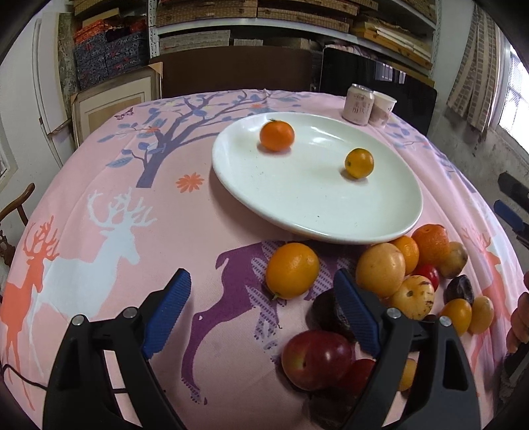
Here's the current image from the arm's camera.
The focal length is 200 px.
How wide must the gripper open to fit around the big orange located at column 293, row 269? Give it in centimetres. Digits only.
3.4

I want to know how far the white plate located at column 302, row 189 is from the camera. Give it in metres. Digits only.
0.214

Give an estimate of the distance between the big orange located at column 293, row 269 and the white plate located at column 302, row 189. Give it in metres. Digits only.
0.111

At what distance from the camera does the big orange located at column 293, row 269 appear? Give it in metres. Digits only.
0.126

